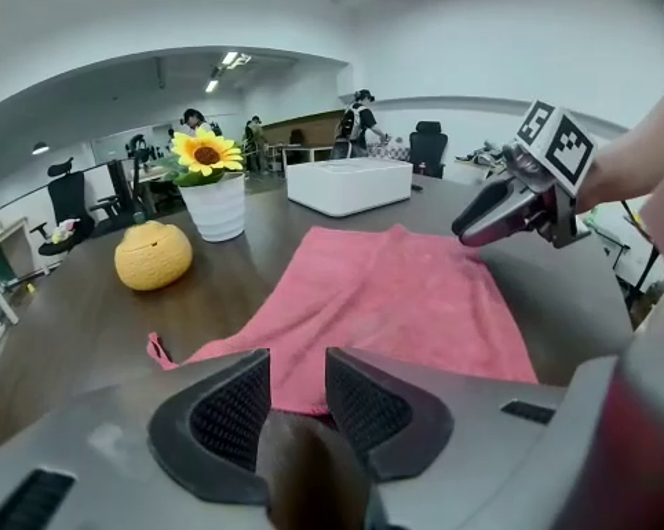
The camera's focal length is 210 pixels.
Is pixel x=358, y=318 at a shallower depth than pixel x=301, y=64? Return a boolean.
true
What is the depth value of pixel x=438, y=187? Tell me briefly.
Somewhere near 62.6 cm.
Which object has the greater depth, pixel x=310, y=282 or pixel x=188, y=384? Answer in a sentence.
Pixel x=310, y=282 is the more distant one.
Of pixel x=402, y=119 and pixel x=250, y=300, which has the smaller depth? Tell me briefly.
Should be pixel x=250, y=300.
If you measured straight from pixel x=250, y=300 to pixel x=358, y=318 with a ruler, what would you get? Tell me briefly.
Just about 10.9 cm.
